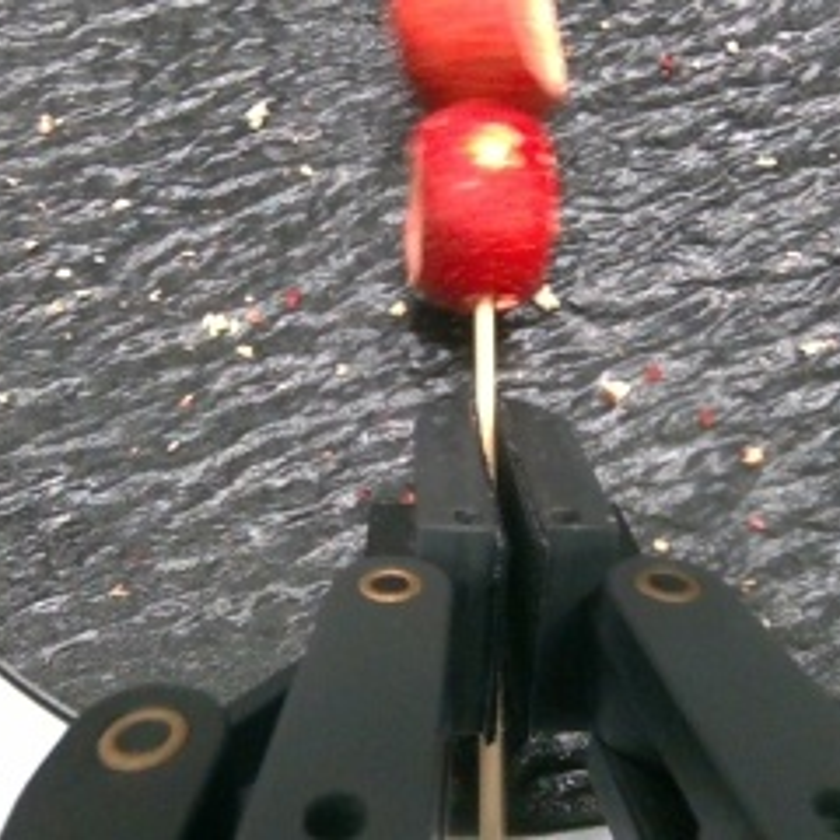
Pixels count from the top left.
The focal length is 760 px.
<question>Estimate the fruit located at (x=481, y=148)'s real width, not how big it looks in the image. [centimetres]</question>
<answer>2.2 centimetres</answer>
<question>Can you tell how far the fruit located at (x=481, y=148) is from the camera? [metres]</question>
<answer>0.112 metres</answer>
